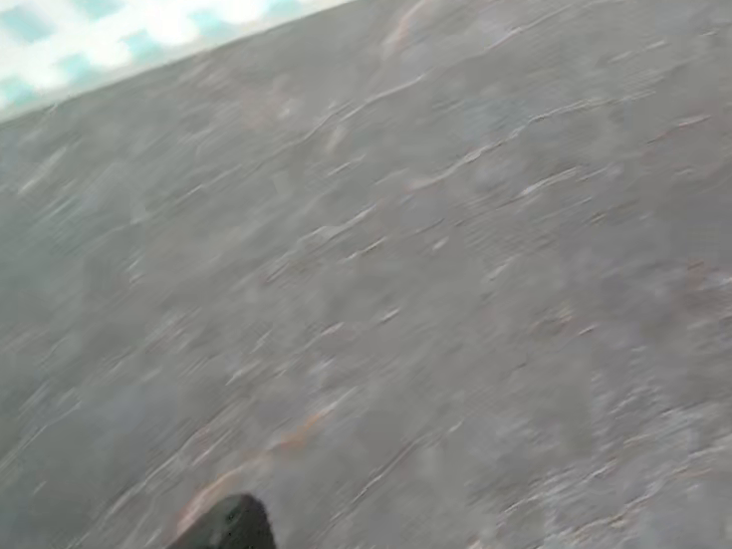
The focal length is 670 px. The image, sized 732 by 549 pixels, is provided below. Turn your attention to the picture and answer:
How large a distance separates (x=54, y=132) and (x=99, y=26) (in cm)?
8.3

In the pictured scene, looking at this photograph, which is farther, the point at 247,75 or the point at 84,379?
the point at 247,75

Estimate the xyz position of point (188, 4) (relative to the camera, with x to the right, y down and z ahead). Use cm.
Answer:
(-13.0, -19.7, 55.8)

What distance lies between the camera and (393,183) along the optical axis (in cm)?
39.8

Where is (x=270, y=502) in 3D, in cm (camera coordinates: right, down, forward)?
(-3.8, 9.7, 36.2)

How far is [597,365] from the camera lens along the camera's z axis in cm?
29.8

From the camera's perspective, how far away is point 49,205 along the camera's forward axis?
0.542 metres

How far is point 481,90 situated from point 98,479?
0.278m

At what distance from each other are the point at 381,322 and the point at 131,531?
149mm

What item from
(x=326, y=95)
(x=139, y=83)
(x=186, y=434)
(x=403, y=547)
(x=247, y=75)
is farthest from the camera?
(x=139, y=83)

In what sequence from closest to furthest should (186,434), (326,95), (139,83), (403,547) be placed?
(403,547)
(186,434)
(326,95)
(139,83)

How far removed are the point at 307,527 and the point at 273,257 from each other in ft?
0.463

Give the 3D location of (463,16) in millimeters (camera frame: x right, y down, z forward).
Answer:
(61, -157, 423)

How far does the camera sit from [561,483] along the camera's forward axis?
0.290m

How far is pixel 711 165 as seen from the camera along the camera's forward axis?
0.300 meters

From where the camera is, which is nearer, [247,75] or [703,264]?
[703,264]

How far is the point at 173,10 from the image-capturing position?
564 mm

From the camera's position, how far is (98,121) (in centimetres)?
55.7

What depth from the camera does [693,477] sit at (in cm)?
26.1

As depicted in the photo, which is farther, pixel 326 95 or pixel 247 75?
pixel 247 75

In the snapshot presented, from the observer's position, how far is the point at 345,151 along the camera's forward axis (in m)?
0.426

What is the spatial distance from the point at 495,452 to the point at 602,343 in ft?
0.215

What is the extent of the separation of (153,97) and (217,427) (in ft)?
0.825
